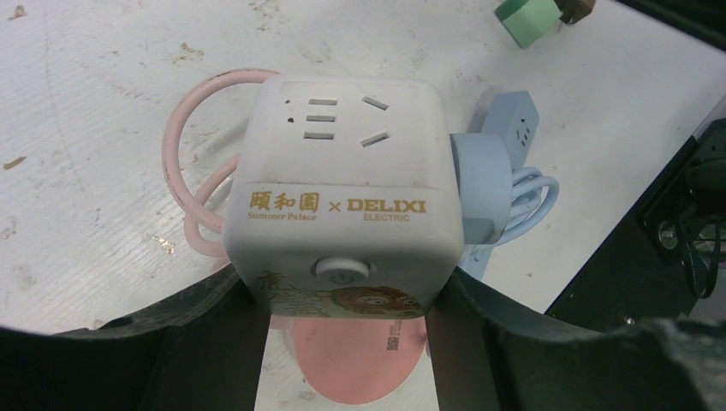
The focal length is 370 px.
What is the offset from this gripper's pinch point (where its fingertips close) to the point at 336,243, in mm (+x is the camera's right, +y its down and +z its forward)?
(0, -10, -70)

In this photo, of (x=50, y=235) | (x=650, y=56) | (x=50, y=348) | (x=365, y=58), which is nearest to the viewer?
(x=50, y=348)

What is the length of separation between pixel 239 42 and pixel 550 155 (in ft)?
0.963

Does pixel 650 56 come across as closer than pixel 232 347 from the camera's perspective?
No

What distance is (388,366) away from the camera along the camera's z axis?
0.259 m

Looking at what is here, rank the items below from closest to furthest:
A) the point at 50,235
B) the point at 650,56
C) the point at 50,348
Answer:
1. the point at 50,348
2. the point at 50,235
3. the point at 650,56

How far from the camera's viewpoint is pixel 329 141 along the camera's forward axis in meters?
0.091

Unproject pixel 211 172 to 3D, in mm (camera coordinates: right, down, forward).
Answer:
(-104, -26, 256)

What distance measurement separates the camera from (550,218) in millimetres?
352

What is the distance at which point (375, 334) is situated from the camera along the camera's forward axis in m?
0.254

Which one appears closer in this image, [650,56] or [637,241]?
[637,241]

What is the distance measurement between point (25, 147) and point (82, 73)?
5.7 cm

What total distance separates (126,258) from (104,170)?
0.058 metres

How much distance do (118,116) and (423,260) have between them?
244mm

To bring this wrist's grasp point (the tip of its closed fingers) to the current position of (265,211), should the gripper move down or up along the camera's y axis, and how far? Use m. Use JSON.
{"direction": "up", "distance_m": 0.017}

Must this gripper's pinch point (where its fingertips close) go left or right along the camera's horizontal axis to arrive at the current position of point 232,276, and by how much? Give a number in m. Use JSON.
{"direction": "left", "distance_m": 0.032}

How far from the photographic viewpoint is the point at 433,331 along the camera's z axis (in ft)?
0.396

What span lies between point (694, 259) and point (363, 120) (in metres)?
0.491

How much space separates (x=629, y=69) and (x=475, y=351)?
1.510 feet

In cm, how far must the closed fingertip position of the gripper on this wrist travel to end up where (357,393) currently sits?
14.6

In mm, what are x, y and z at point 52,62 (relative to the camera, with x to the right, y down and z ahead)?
(-193, -93, 230)

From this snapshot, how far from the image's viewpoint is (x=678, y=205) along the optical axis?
403mm

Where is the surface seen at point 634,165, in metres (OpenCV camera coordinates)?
(0.295, -0.048, 0.395)

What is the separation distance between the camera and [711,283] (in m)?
0.414

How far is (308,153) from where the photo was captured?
0.089 metres

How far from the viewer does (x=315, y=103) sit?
0.325 ft

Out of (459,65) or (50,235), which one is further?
(459,65)
